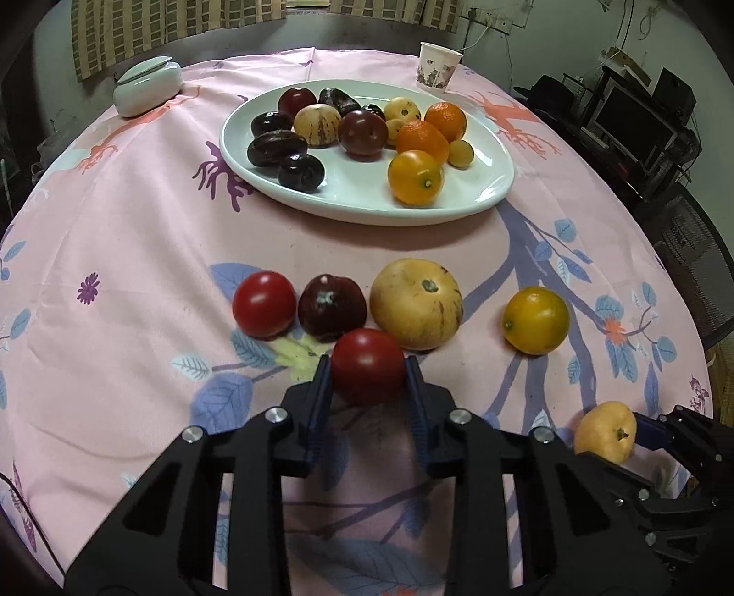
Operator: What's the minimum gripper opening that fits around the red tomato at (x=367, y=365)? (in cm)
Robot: Around 2.9 cm, I'd say.
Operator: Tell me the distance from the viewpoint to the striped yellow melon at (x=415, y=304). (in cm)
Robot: The striped yellow melon at (x=415, y=304) sits about 12.0 cm away.
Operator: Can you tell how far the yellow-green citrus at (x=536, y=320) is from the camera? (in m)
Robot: Around 0.126 m.
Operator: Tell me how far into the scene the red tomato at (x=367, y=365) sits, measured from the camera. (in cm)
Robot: The camera is 10.5 cm from the red tomato at (x=367, y=365).
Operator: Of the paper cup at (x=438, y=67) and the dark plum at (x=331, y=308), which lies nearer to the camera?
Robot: Looks like the dark plum.
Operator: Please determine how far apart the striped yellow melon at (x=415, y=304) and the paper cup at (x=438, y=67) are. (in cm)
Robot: That's roughly 42.9 cm.
